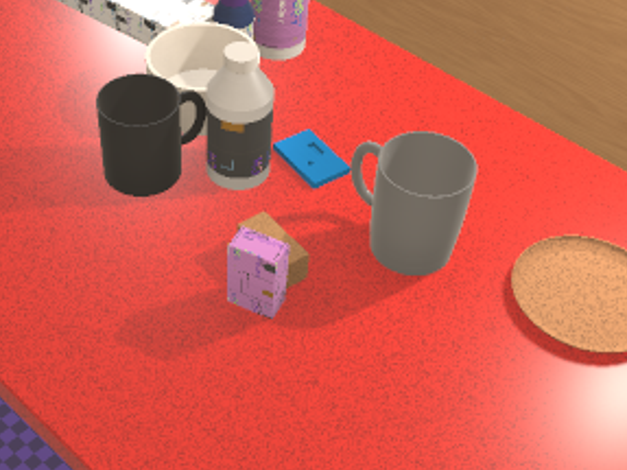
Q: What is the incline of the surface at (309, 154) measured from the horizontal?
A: 3 deg.
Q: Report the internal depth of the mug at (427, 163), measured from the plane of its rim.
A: 9.8 cm.
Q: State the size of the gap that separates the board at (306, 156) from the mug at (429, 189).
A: 4.5 cm.
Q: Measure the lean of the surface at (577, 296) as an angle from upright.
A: 90 deg.
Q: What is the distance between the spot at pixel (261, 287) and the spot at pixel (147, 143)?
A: 17.8 cm.
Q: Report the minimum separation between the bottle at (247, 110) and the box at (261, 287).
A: 11.6 cm.
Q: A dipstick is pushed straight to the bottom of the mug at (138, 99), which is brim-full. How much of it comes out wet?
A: 8.2 cm.
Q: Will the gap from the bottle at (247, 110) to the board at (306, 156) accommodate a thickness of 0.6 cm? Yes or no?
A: Yes.
